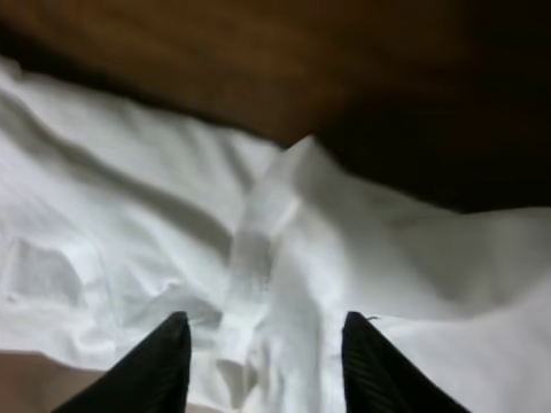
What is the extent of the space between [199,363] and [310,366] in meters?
0.057

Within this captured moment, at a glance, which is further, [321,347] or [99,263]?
[99,263]

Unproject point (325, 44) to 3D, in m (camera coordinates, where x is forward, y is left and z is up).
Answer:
(0.205, -0.027, 0.089)

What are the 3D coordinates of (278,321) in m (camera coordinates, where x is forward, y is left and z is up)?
(0.169, -0.001, -0.052)

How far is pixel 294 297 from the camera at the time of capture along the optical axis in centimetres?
16.5

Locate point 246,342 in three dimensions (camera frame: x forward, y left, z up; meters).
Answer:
(0.176, 0.014, -0.064)

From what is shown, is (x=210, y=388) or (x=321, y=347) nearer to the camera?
(x=321, y=347)

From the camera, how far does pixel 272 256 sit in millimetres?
166

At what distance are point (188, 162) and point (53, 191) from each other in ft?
0.229

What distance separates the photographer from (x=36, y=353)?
0.233 meters

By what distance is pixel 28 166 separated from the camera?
0.611 ft

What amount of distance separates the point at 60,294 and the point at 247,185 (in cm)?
11.7

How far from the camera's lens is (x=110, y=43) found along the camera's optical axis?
21.5cm

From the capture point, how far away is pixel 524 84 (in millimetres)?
198

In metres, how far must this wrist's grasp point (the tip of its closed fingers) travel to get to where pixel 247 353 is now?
0.090

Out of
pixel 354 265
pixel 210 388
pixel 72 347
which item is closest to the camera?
pixel 354 265

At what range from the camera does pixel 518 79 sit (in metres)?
0.198

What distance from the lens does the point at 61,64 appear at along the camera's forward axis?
0.219 meters

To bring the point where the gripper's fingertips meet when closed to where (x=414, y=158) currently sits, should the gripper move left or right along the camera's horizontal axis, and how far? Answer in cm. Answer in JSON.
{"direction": "right", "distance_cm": 7.8}

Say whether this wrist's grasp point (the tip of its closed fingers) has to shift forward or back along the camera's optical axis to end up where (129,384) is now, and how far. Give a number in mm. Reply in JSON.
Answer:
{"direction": "back", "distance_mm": 36}

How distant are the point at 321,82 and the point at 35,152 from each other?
0.156m

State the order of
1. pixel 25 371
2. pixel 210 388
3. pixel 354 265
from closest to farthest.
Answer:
pixel 354 265
pixel 210 388
pixel 25 371

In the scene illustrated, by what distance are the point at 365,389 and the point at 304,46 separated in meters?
0.181

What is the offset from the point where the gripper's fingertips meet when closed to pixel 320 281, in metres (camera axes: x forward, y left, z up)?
(0.065, -0.022, 0.002)

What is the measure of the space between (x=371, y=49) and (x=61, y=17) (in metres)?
0.182

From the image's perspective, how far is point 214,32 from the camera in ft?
0.688
